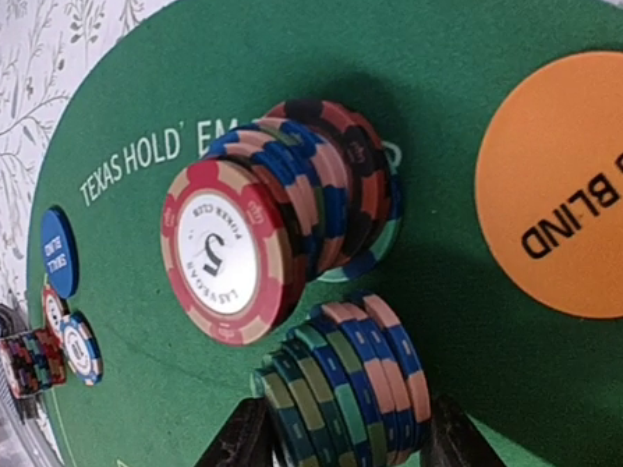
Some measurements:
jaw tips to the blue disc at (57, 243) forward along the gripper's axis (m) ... 0.119
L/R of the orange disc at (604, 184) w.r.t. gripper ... right
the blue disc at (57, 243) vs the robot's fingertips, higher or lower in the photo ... higher
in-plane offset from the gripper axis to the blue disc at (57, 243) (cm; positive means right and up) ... -14.8, -3.7
